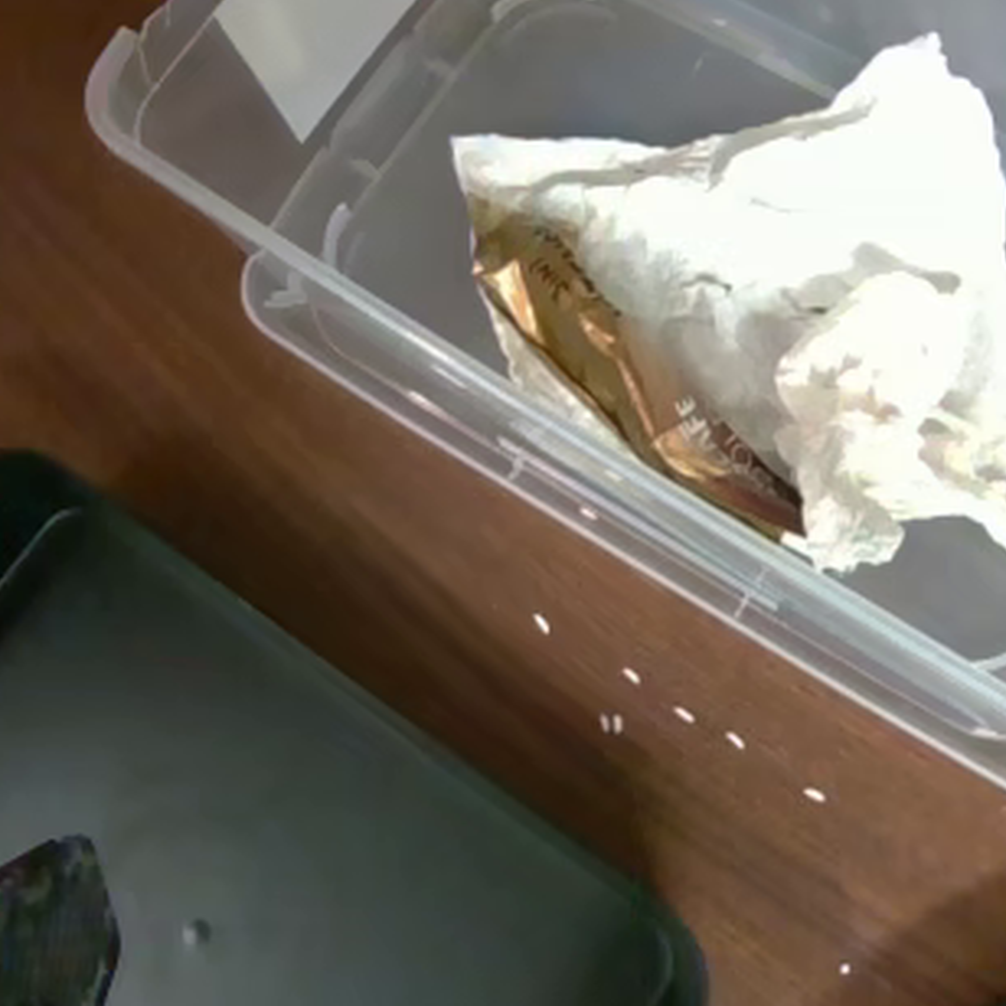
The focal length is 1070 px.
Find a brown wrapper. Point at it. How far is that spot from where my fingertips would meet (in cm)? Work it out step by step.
Where the fingertips would meet: pixel (621, 890), depth: about 9.5 cm
Brown wrapper: pixel (547, 302), depth: about 33.8 cm
Forward = object depth - fingertip depth = 33.8 - 9.5 = 24.3 cm
Right of the fingertips: about -2.6 cm
Down from the fingertips: about -10.1 cm
Total distance = sqrt(forward^2 + right^2 + down^2) = sqrt(24.3^2 + (-2.6)^2 + (-10.1)^2) = 26.4 cm
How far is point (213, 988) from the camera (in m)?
0.32
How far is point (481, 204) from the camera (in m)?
0.36
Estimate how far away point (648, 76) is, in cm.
38.5
